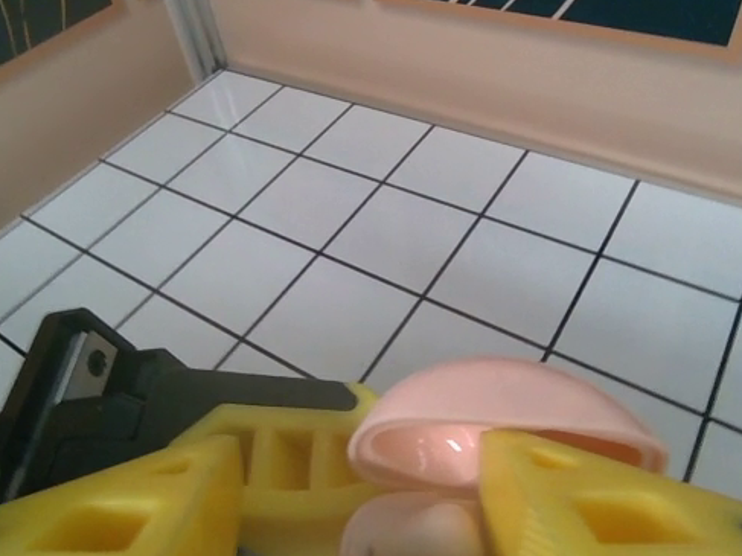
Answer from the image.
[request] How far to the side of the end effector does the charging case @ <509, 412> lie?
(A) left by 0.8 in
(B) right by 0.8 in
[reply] B
